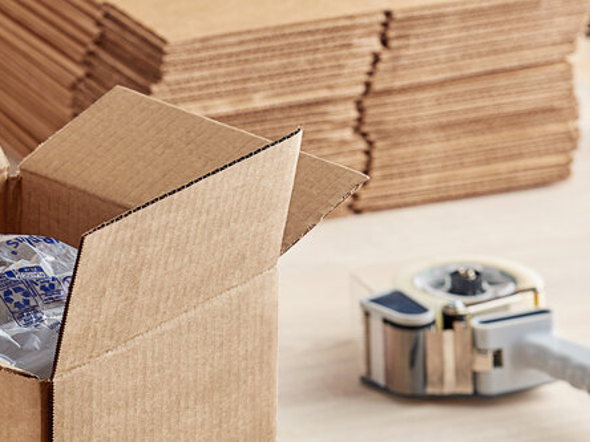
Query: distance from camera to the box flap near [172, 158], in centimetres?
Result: 135.7 centimetres.
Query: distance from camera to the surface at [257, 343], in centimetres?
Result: 130.4 centimetres.
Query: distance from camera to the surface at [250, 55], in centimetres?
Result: 213.0 centimetres.
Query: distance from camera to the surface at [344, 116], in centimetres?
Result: 221.2 centimetres.
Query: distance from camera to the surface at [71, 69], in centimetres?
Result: 223.8 centimetres.
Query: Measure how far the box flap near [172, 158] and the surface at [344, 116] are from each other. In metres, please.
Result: 0.879 metres.
